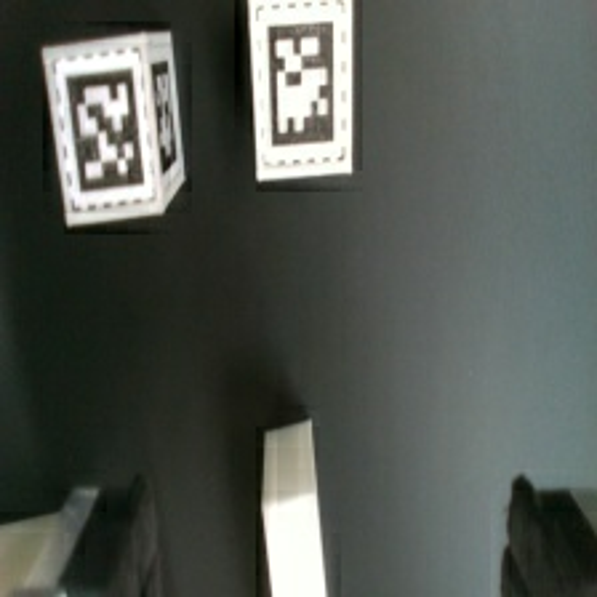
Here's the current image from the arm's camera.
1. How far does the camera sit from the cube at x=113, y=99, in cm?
12.8 centimeters.
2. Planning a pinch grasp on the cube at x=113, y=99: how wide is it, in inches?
Maybe 1.6 inches.
